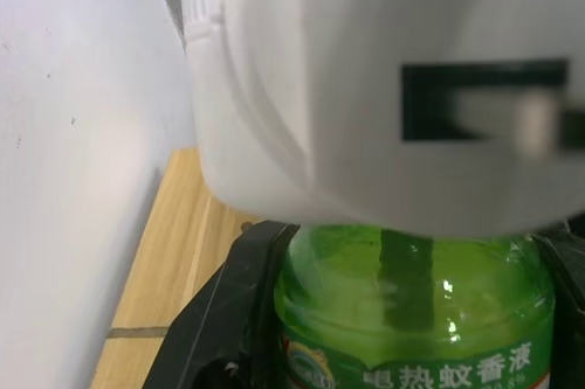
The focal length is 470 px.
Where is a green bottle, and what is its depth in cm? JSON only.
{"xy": [415, 338], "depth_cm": 5.7}
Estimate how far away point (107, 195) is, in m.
0.363
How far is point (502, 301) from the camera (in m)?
0.061
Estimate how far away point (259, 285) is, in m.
0.067
